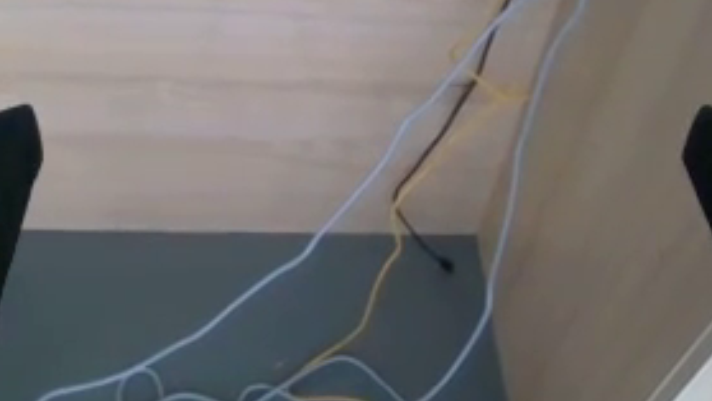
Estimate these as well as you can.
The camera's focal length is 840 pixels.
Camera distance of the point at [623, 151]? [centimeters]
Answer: 90.5 centimeters
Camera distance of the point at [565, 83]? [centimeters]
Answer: 104.8 centimeters
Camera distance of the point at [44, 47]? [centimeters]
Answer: 105.9 centimeters
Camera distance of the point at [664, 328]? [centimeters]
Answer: 82.7 centimeters
